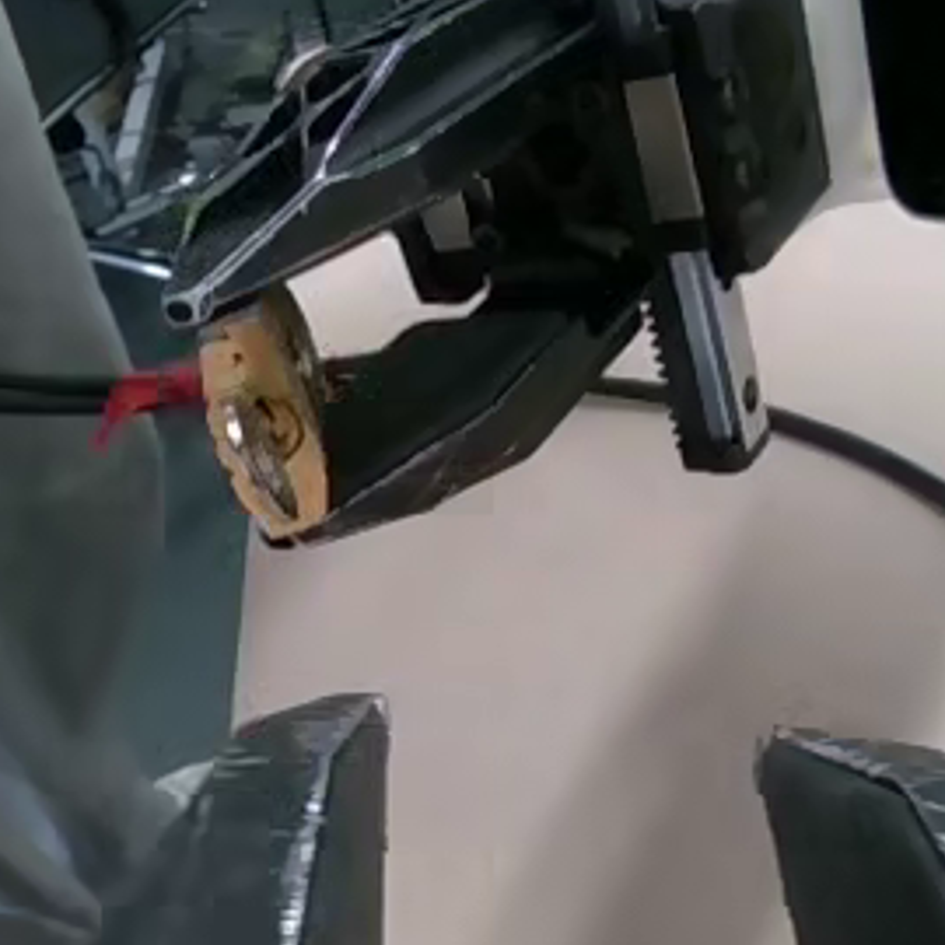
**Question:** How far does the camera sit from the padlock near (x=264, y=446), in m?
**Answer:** 0.150

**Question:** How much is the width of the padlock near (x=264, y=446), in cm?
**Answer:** 1.2

